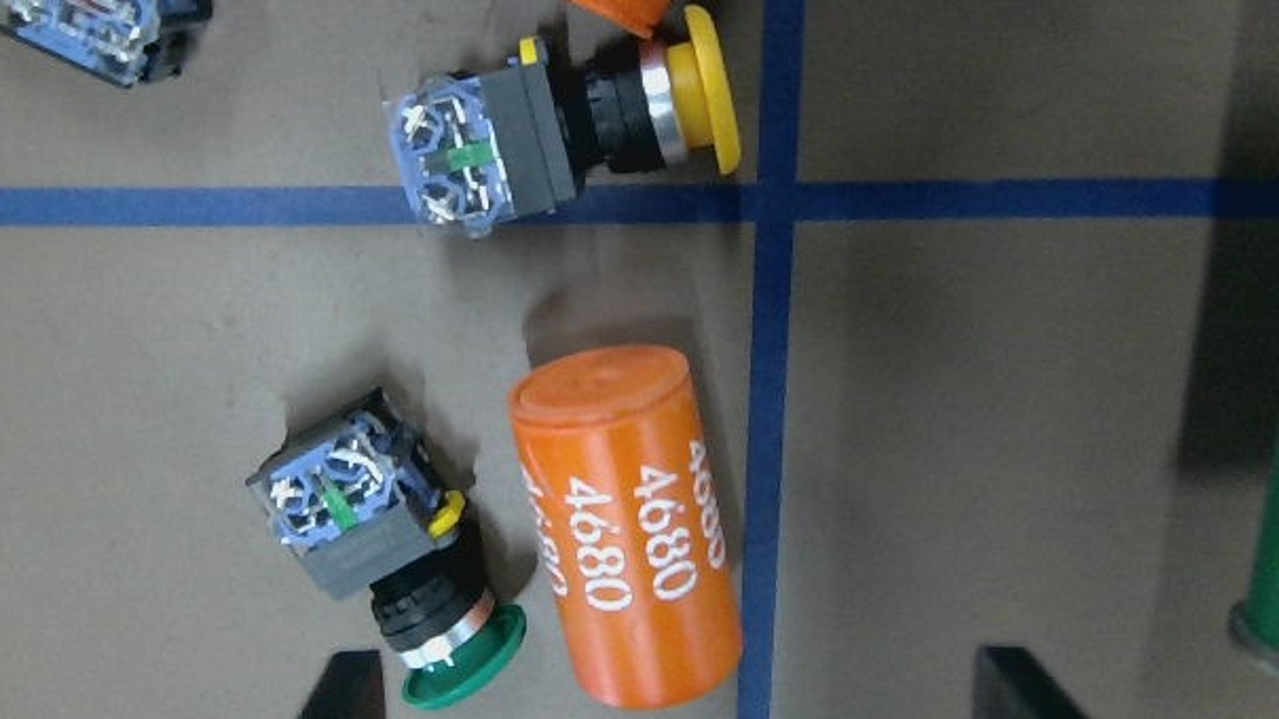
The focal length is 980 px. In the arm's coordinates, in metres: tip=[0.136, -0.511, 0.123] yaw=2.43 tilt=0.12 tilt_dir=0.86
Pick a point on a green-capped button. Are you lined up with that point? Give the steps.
Green-capped button: at (396, 555)
Spot straight below the gripper: (662, 480)
Gap right in the image ≈ -0.068 m
Gap up in the image ≈ -0.025 m
Image right, in the arm's axes = (cos(yaw), sin(yaw)) = (cos(2.43), sin(2.43)) = (-0.757, 0.653)
Image up, in the arm's axes = (-sin(yaw), cos(yaw)) = (-0.653, -0.757)
Move = gap right · image right + gap up · image up = -0.068 · (-0.757, 0.653) + (-0.025) · (-0.653, -0.757) = (0.068, -0.025) m
Target = tip + move = (0.136, -0.511) + (0.068, -0.025) = (0.204, -0.536) m
Length of the move = √(0.068² + (-0.025)²) = 0.072 m
Lined up (within 0.02 m)? 0.072 ≥ 0.02, so no
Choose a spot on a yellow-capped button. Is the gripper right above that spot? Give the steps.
Yellow-capped button: at (563, 146)
Spot straight below the gripper: (662, 480)
Gap right in the image ≈ -0.021 m
Gap up in the image ≈ 0.077 m
Image right, in the arm's axes = (cos(yaw), sin(yaw)) = (cos(2.43), sin(2.43)) = (-0.757, 0.653)
Image up, in the arm's axes = (-sin(yaw), cos(yaw)) = (-0.653, -0.757)
Move = gap right · image right + gap up · image up = -0.021 · (-0.757, 0.653) + 0.077 · (-0.653, -0.757) = (-0.034, -0.072) m
Target = tip + move = (0.136, -0.511) + (-0.034, -0.072) = (0.102, -0.583) m
Length of the move = √((-0.034)² + (-0.072)²) = 0.080 m
Lined up (within 0.02 m)? 0.080 ≥ 0.02, so no
